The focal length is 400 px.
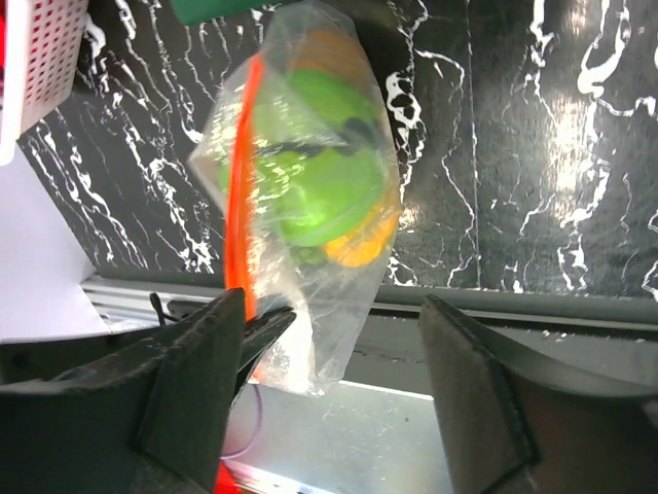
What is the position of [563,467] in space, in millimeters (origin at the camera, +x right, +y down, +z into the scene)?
(36, 34, 62)

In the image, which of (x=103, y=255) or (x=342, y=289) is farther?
(x=103, y=255)

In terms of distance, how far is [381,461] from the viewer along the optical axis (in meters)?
0.617

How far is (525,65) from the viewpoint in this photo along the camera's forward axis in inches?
10.55

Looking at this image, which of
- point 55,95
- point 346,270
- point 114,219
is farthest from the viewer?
point 114,219

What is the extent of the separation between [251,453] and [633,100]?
0.819 meters

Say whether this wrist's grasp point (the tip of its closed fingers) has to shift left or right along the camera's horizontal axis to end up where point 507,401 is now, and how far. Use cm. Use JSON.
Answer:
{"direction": "right", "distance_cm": 3.7}

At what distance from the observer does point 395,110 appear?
0.319 meters

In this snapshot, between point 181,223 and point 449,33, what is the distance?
1.208 feet

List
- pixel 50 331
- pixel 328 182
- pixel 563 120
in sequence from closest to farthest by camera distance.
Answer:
pixel 328 182, pixel 563 120, pixel 50 331

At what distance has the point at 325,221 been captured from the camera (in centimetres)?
19.3

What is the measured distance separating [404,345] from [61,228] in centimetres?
55.1

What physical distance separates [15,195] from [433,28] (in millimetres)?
632

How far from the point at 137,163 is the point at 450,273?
1.226ft

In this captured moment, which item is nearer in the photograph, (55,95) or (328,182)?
(328,182)

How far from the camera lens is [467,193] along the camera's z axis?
0.334m

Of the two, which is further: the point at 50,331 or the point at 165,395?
the point at 50,331

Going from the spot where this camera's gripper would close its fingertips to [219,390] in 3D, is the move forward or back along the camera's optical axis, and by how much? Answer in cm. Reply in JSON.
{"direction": "back", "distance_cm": 2.1}

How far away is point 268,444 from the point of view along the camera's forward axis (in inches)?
29.19

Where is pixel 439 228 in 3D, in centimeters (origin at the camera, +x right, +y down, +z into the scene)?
(9.6, -2.0, 36.2)

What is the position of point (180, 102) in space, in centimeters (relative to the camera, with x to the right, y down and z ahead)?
(-15.1, -14.8, 39.7)

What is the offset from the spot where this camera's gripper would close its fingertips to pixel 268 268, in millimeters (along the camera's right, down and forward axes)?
(-28, -12, 36)

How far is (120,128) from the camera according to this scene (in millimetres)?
449

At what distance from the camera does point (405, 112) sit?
0.317m

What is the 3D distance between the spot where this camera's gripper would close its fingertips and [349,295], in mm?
89

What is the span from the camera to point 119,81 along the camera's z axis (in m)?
0.413

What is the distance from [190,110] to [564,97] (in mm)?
327
